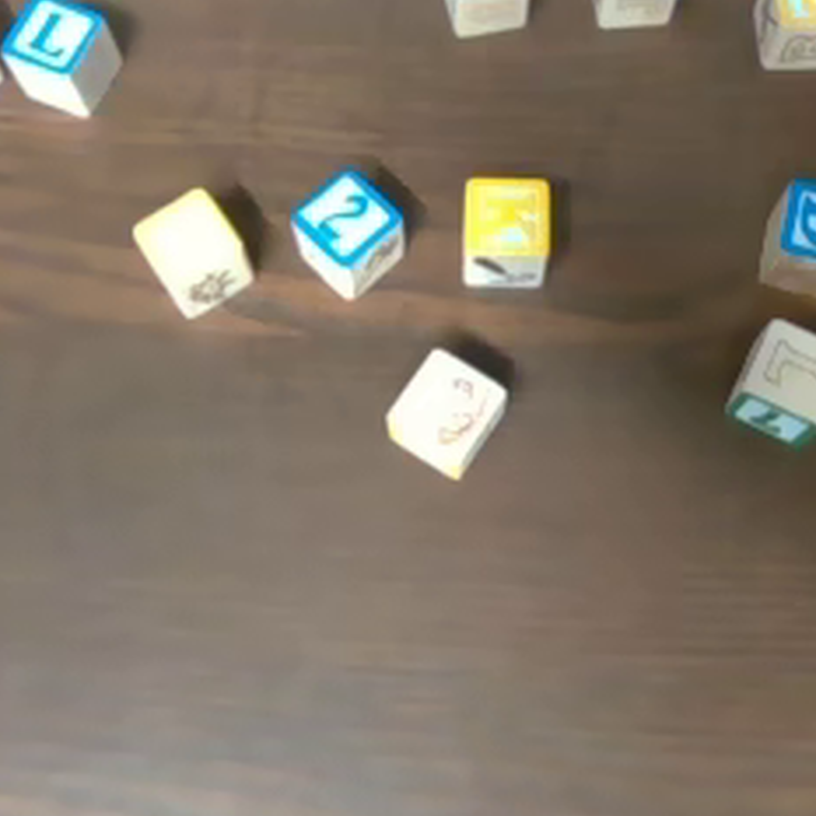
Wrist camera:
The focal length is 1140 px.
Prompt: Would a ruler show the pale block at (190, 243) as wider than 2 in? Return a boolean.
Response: False

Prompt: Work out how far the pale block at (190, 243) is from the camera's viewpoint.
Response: From where the picture was taken, the pale block at (190, 243) is about 0.404 m away.

